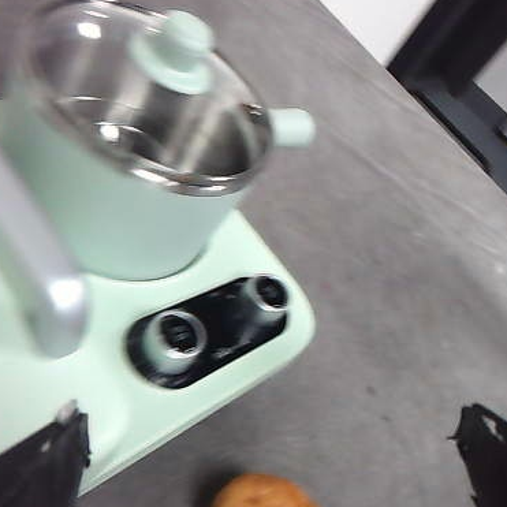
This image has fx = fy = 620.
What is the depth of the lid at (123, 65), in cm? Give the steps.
Real span ≈ 15.2 cm
Endpoints: (49, 5), (254, 171)
Span in pixels = √((254 - 49)² + (171 - 5)²) = 264 px
Distance = focal length × real span / span in pixels = 620 × 15.2 / 264 = 35.7 cm
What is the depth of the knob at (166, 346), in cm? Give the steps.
Real span ≈ 3.8 cm
Endpoints: (150, 363), (196, 317)
Span in pixels = √((196 - 150)² + (363 - 317)²) = 65 px
Distance = focal length × real span / span in pixels = 620 × 3.8 / 65 = 36.2 cm
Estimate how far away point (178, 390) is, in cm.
35.9
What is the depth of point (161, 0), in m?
0.76
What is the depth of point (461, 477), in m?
0.52
